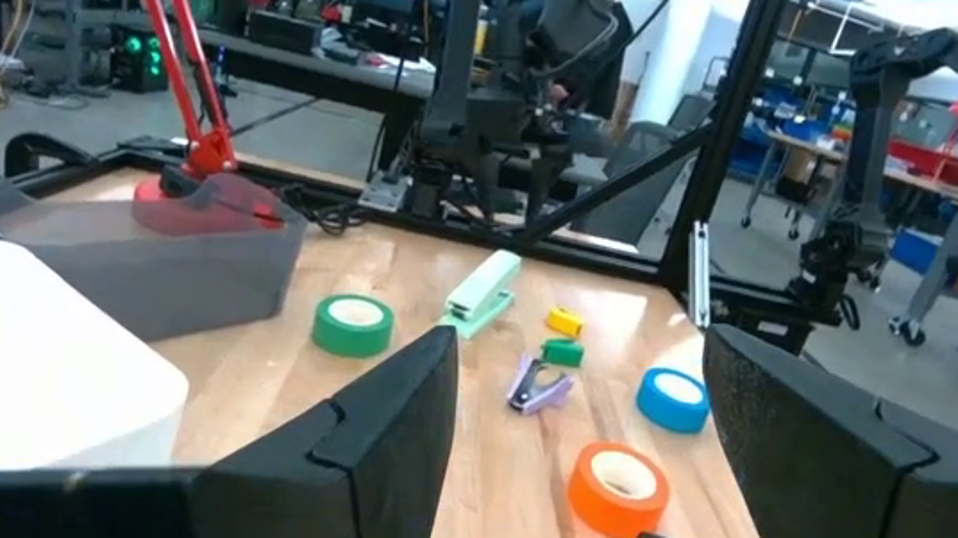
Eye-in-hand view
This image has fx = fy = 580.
[request] How wide is the green tape at (354, 317), for grasping purposes?
[reply] 0.061 metres
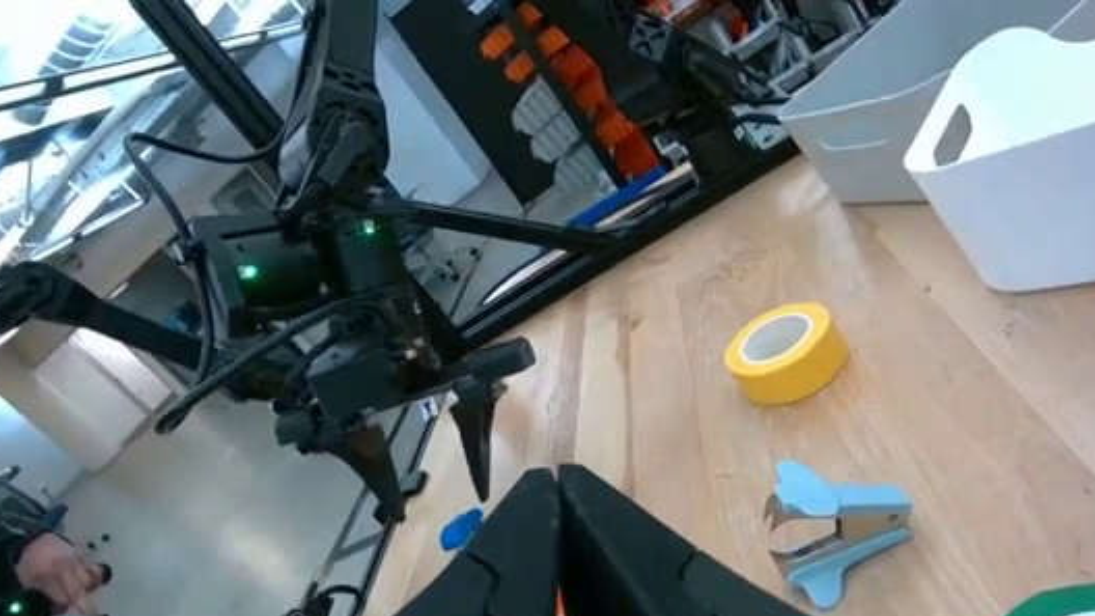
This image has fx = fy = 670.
[request] How wide is the yellow tape at (789, 349), for grasping purposes?
[reply] 0.058 metres
